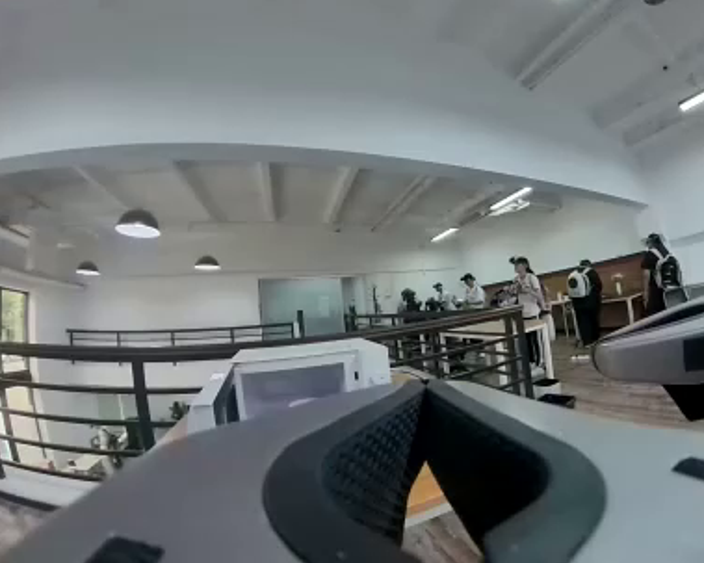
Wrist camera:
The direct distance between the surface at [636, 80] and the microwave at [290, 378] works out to 447.4 centimeters.
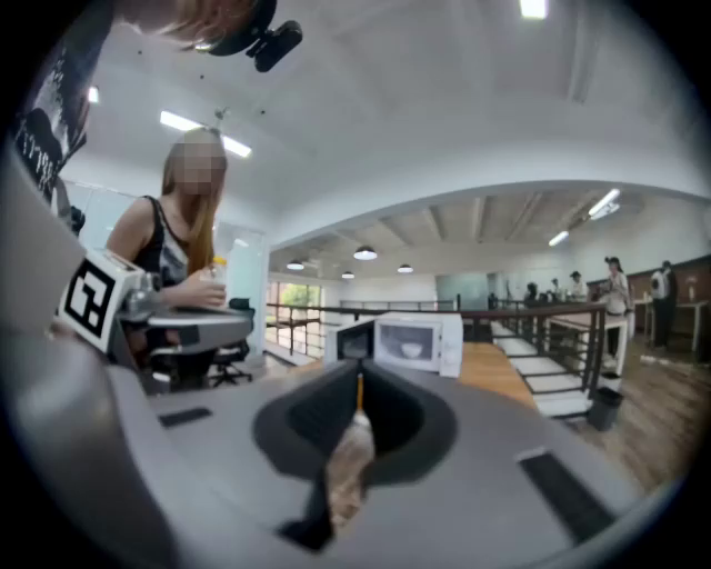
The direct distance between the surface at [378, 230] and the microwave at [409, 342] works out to 472.7 centimeters.
